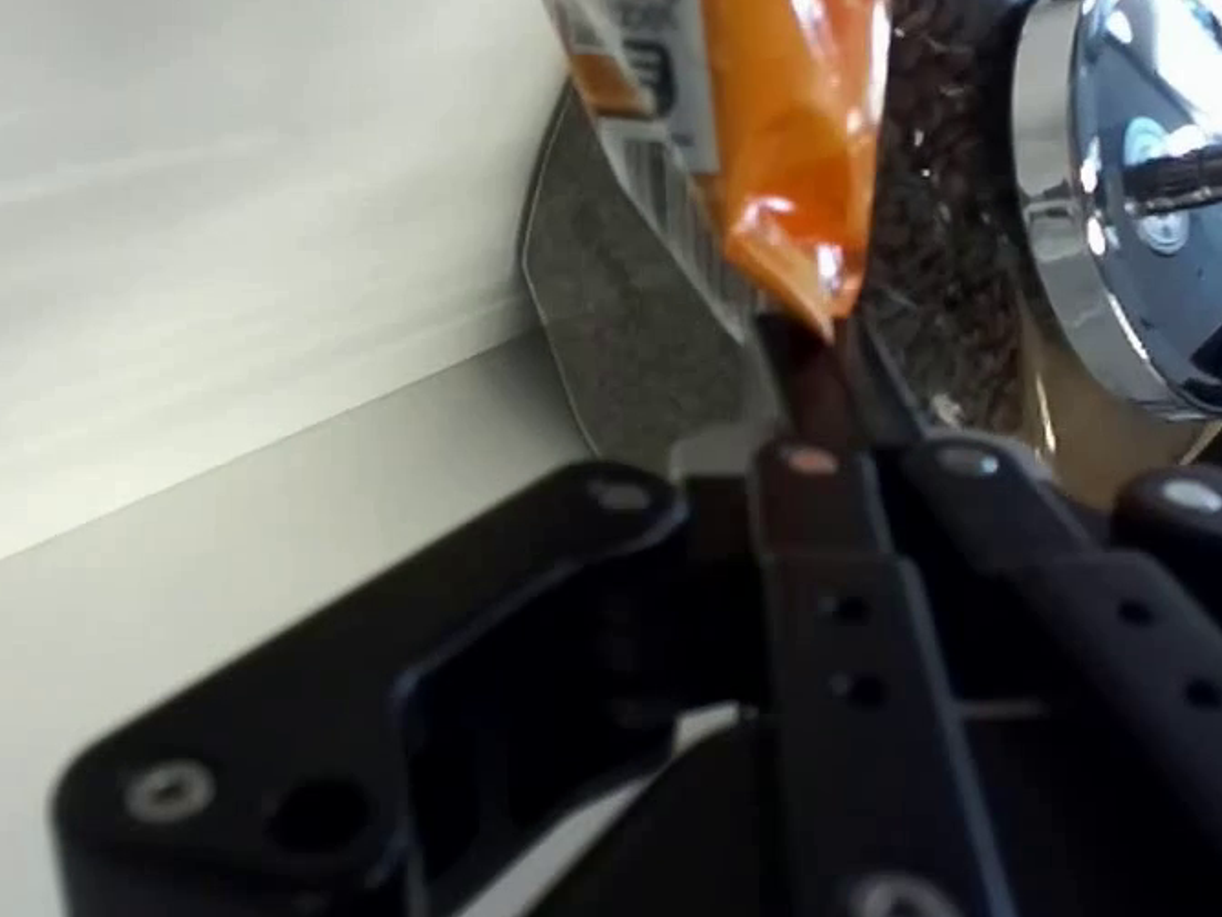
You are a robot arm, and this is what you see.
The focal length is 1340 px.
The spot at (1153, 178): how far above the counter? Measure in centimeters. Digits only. 14.8
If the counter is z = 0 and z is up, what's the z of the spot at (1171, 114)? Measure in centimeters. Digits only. 14.0
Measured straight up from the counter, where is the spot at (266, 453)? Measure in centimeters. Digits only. 0.0
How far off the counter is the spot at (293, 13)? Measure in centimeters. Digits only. 0.0
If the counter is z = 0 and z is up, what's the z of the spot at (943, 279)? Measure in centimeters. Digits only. 12.8
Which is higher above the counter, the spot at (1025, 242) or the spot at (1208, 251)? spot at (1208, 251)
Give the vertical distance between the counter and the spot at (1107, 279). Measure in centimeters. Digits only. 15.9
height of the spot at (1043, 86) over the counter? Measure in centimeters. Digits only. 11.8
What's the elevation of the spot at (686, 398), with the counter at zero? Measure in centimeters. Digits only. 8.8
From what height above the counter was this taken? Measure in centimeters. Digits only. 19.7
